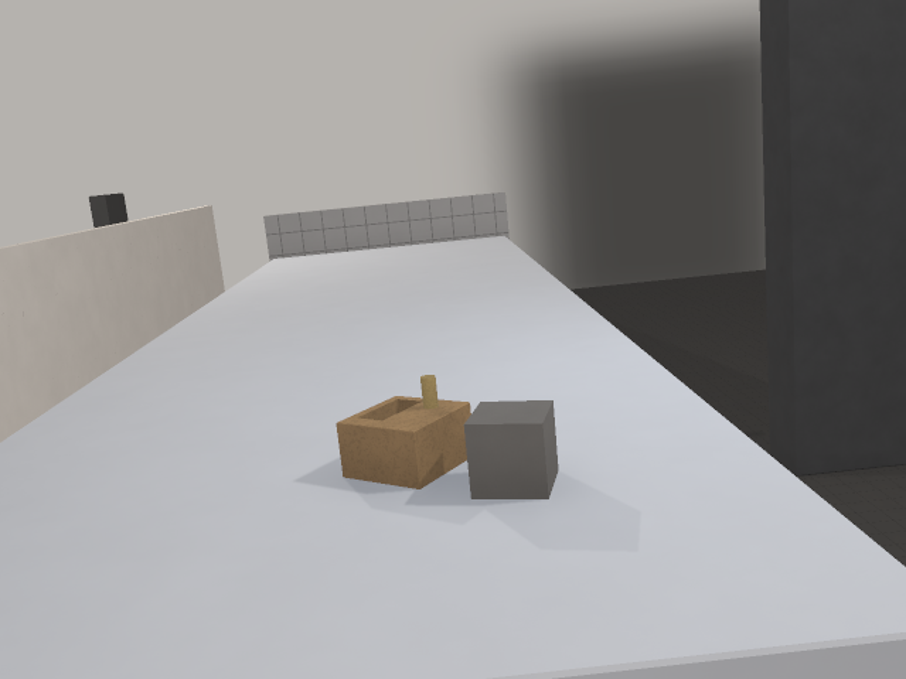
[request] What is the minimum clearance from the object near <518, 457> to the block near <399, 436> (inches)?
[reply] 1.0
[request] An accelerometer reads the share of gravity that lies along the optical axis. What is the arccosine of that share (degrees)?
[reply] 78
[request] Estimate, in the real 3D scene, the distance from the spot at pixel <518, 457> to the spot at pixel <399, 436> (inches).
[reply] 3.3
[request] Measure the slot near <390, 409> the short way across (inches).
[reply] 0.9
